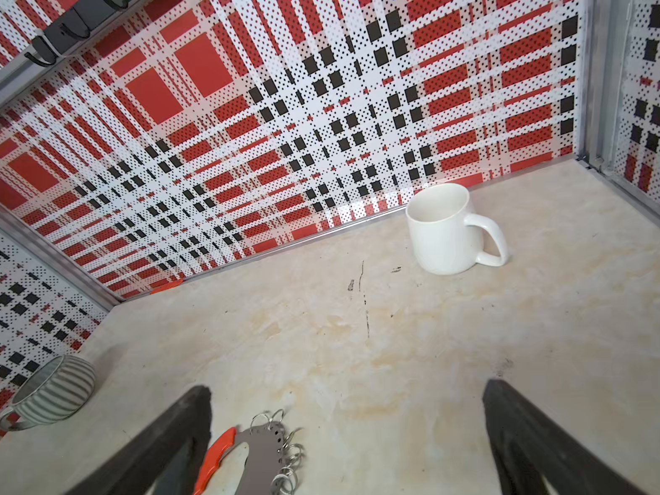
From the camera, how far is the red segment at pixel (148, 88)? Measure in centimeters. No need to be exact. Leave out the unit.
49
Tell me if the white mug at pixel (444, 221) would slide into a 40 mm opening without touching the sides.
No.
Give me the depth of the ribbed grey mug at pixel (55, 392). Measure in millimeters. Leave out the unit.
477
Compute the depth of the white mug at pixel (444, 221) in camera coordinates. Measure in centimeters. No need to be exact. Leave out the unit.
33
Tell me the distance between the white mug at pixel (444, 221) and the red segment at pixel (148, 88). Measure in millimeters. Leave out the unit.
541
